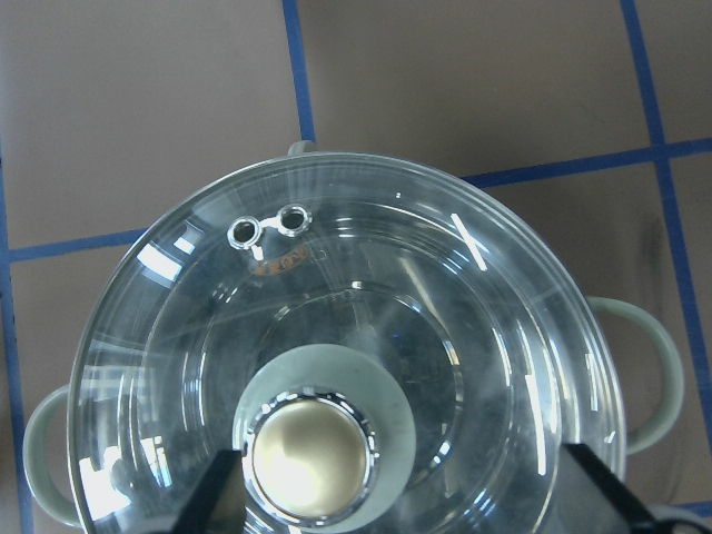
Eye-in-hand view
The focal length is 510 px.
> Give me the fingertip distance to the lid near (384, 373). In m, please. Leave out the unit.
0.040
